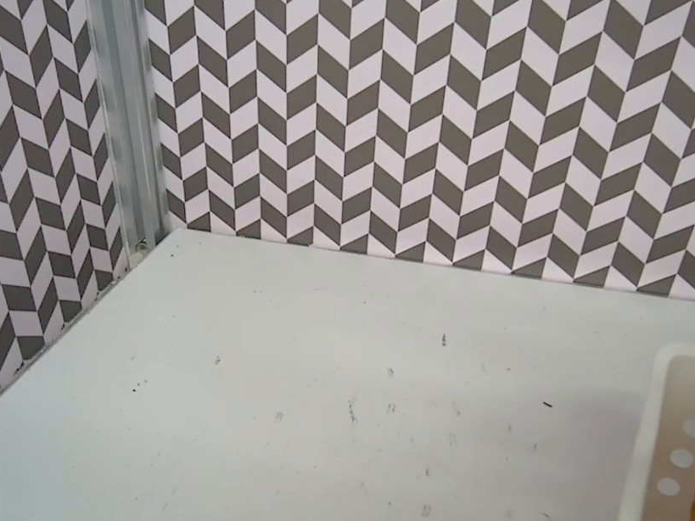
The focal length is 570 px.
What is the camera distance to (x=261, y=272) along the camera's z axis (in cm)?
47.6

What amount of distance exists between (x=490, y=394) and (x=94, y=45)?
1.358 feet

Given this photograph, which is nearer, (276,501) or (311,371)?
(276,501)

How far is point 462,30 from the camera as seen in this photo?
1.452 ft

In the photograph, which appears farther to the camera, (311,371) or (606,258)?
(606,258)

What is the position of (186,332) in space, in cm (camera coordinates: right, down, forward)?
(-11.6, 4.9, 39.4)

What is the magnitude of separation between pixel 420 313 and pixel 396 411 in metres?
0.112

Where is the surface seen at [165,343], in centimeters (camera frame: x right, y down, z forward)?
(-12.6, 5.5, 37.9)

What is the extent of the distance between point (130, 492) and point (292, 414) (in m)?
0.099

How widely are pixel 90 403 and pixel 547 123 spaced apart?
1.253 ft

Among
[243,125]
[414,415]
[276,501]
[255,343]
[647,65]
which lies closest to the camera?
[276,501]

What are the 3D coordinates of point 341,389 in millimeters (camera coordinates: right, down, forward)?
(-5, 76, 353)

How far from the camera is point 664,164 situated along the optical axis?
0.469 meters

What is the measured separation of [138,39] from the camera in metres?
0.478

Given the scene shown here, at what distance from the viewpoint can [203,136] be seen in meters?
0.509

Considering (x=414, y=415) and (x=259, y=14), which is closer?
(x=414, y=415)

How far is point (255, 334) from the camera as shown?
39.8 centimetres

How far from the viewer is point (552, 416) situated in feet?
1.142

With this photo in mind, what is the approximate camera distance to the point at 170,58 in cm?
48.4

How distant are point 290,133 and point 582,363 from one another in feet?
0.924

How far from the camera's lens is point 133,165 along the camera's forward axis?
1.712 ft

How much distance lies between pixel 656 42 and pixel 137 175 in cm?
43.0

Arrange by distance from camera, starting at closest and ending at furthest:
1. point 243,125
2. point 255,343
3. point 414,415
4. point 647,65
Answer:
point 414,415 < point 255,343 < point 647,65 < point 243,125
